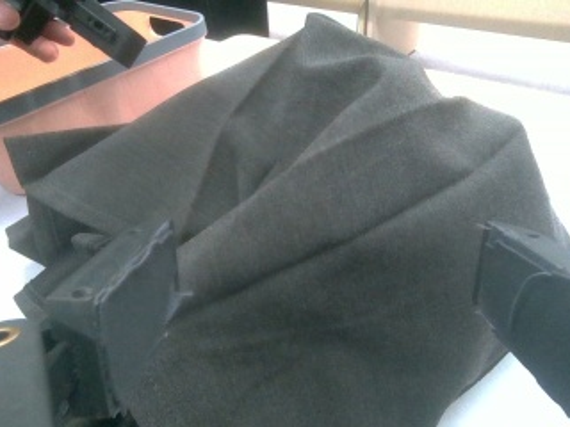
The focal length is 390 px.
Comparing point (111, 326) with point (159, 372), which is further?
point (159, 372)

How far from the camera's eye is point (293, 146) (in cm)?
18.4

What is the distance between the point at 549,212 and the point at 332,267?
101 millimetres

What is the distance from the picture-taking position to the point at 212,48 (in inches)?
23.92

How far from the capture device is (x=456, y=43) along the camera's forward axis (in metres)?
2.06

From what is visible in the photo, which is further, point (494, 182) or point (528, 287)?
point (494, 182)

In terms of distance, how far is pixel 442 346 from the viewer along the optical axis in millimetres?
146

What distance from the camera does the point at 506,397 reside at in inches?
7.79

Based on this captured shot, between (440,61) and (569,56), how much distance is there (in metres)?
0.58

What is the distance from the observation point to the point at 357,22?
172.3cm

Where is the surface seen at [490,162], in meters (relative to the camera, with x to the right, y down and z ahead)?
(0.080, -0.020, 0.149)

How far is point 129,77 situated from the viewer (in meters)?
0.38

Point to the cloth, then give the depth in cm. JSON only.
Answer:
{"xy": [332, 232], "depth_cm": 13.1}

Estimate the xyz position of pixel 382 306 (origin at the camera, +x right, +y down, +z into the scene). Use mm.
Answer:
(35, 34, 138)

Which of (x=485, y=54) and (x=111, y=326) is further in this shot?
(x=485, y=54)

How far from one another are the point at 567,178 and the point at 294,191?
30.1 centimetres

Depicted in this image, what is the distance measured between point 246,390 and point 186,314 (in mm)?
35

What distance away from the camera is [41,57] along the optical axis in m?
0.29
